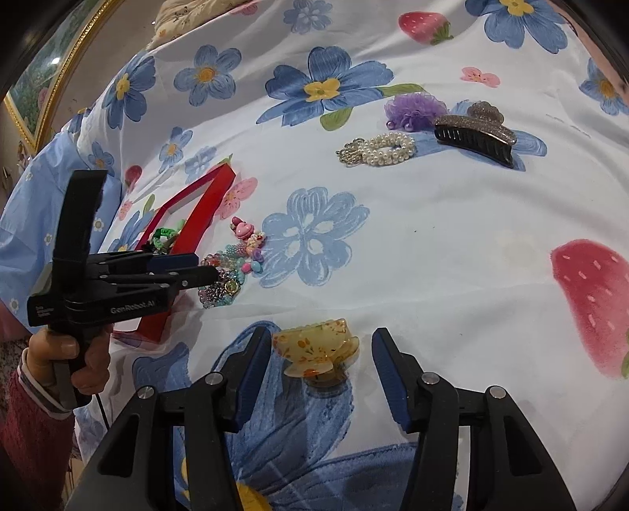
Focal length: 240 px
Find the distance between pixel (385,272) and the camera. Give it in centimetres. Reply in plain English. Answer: About 15.2 centimeters.
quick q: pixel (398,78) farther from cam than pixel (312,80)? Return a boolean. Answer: false
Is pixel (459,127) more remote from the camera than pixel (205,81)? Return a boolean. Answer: false
